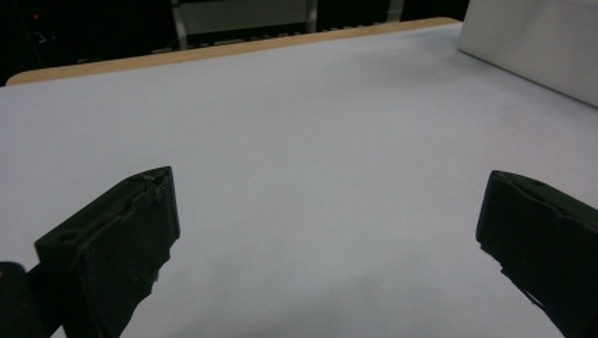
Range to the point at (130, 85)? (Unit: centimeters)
about 32.9 centimeters

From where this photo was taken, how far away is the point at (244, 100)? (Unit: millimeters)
about 315 millimeters

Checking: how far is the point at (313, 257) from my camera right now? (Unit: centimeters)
about 17.9 centimeters

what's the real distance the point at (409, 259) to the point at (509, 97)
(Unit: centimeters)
about 27.8 centimeters

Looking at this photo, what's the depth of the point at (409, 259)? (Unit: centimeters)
about 18.1 centimeters

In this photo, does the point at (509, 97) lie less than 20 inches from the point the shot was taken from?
yes

